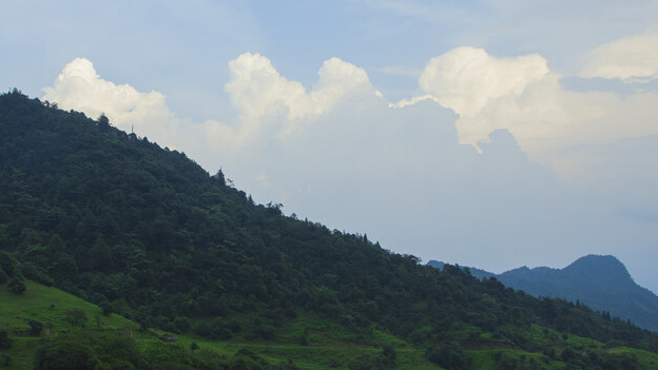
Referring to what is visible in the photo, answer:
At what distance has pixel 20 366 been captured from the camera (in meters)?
49.1

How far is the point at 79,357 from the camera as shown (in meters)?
44.8

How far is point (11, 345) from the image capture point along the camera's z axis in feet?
177

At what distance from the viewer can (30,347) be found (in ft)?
177

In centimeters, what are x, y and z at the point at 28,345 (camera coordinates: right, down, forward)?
(-2706, 1455, 5457)

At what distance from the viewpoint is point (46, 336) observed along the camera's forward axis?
5686 centimetres

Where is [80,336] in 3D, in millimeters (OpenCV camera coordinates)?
(-19783, 12147, 48748)

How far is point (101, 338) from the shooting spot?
49530 millimetres

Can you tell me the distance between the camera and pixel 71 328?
64.0m

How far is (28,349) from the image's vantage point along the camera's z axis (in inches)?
2102

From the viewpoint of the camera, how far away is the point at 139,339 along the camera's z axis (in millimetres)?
70628
